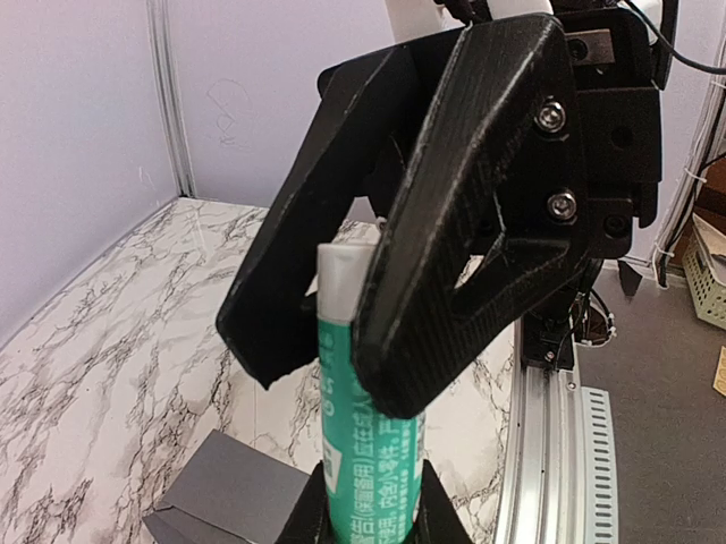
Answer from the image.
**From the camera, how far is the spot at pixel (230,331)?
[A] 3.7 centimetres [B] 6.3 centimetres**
B

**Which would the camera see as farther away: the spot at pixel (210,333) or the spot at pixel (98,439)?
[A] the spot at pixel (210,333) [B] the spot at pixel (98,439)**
A

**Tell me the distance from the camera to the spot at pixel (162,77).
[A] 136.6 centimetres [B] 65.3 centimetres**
B

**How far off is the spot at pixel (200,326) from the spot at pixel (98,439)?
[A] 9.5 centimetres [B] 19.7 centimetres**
B

